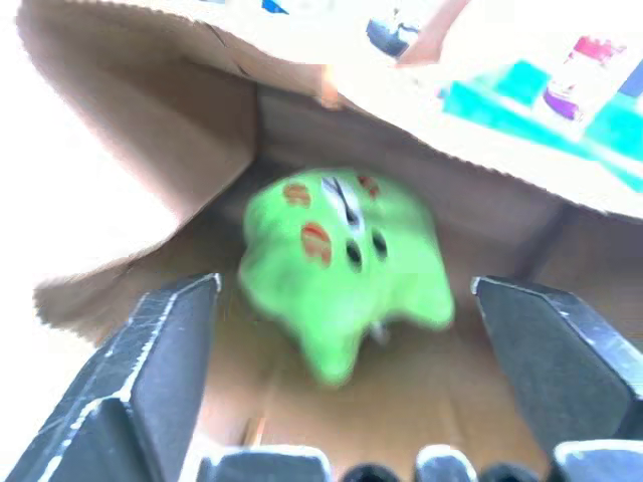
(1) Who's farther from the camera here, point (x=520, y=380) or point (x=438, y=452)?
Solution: point (x=520, y=380)
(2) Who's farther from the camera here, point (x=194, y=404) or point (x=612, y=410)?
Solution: point (x=194, y=404)
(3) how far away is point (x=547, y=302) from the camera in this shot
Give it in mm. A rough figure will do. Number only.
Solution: 80
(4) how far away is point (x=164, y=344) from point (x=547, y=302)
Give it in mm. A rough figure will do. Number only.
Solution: 75
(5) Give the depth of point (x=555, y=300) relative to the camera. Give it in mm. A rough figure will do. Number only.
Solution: 81
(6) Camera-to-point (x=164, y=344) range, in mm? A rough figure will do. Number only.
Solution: 69
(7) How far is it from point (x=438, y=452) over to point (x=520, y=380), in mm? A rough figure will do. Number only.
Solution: 38
